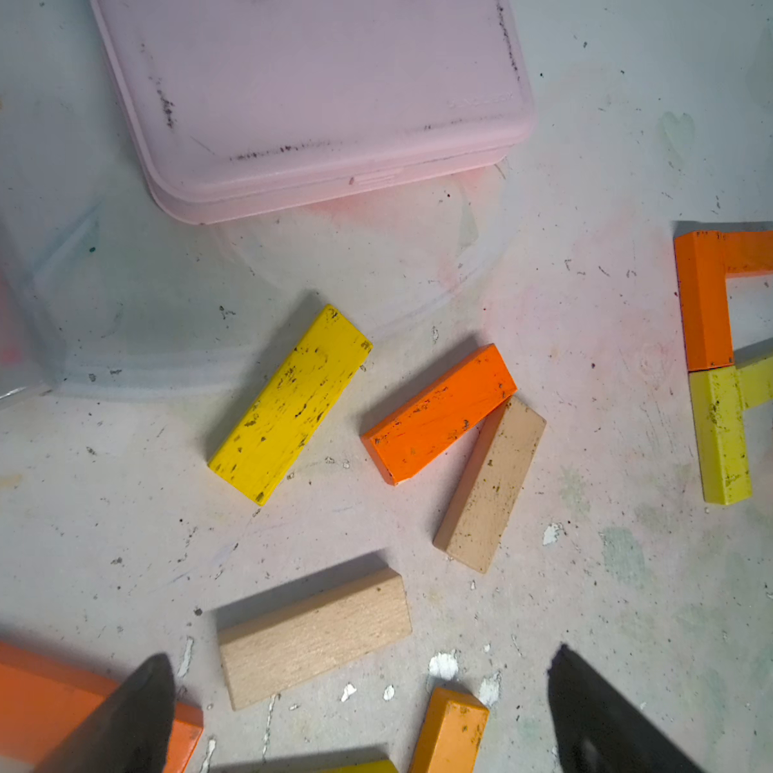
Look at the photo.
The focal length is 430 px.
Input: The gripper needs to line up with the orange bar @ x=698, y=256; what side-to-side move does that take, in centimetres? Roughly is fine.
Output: 23 centimetres to the right
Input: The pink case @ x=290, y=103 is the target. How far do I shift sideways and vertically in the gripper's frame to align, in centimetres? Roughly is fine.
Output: 3 centimetres to the left, then 11 centimetres up
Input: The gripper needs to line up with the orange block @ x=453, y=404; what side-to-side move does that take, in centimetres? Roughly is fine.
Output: 5 centimetres to the right
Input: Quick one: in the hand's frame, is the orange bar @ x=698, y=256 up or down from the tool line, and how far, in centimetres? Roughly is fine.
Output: 4 centimetres up
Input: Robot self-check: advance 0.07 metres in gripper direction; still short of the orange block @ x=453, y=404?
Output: Yep
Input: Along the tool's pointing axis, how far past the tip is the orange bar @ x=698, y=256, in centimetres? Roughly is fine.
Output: Around 25 centimetres
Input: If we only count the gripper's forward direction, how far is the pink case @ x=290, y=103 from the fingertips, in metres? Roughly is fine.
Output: Around 0.16 metres
